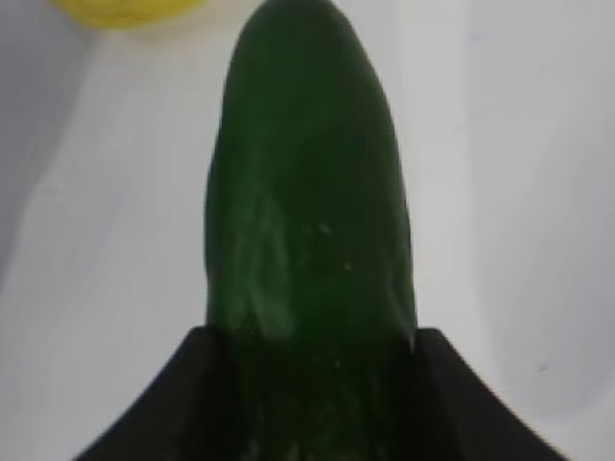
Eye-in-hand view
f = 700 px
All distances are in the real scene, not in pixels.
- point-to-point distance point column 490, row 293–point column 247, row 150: 16.5 cm
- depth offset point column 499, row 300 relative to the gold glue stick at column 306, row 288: no gold glue stick visible
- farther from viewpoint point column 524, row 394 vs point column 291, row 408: point column 524, row 394
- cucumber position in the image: column 310, row 180
